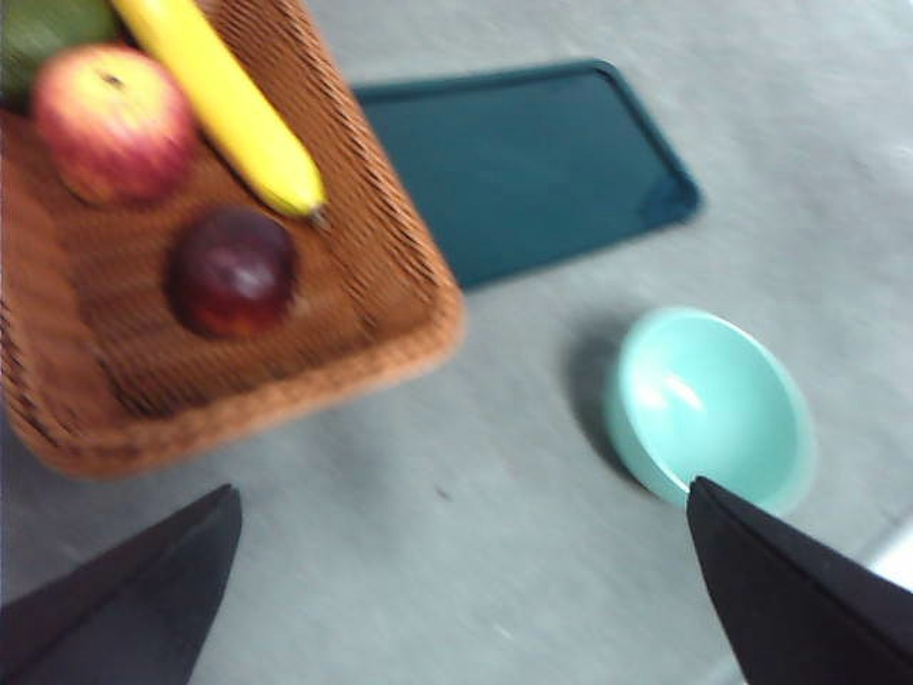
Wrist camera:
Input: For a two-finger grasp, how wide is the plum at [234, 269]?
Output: Something like 0.058 m.
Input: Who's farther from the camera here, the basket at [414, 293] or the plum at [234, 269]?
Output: I think the basket.
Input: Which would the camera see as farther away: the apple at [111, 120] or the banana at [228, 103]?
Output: The banana is more distant.
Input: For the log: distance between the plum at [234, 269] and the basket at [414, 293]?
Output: ~0.090 m
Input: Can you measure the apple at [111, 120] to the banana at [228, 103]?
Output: 0.070 m or so.
